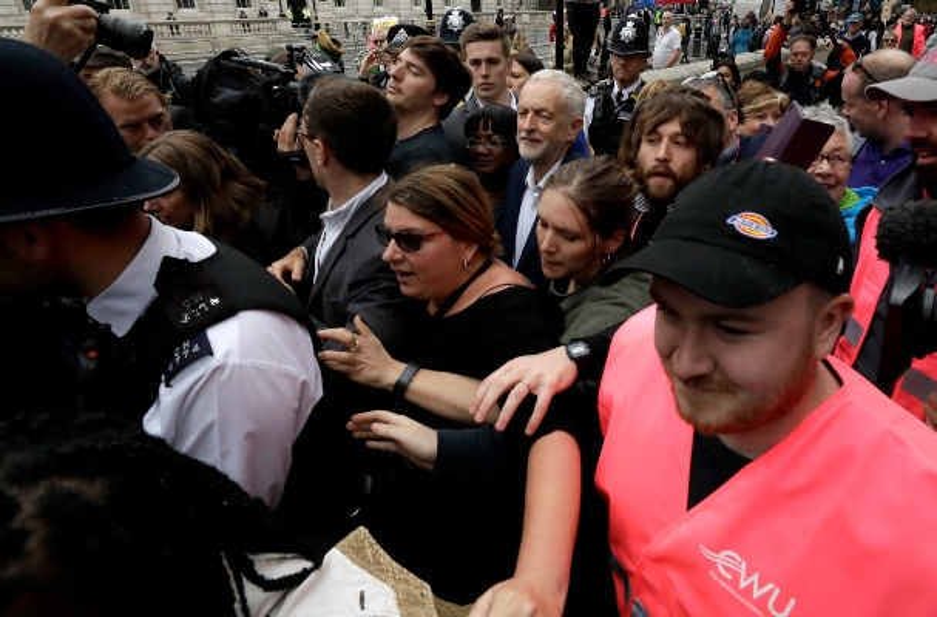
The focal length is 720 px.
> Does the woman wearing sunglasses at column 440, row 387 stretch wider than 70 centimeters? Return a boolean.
false
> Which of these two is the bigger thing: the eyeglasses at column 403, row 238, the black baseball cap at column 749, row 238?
black baseball cap
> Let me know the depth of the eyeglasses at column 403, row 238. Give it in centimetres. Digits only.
134
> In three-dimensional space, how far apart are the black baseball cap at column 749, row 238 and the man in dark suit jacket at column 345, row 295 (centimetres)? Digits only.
90
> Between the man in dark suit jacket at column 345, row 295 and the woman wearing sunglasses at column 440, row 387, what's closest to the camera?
woman wearing sunglasses
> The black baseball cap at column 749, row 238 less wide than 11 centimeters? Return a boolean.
false
